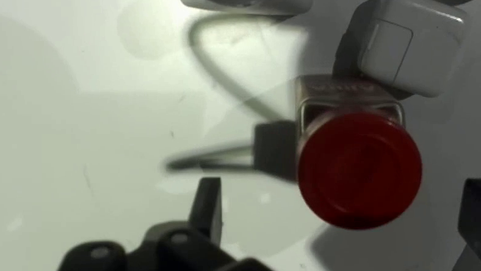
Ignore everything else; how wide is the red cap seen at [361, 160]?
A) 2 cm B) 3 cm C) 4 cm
C

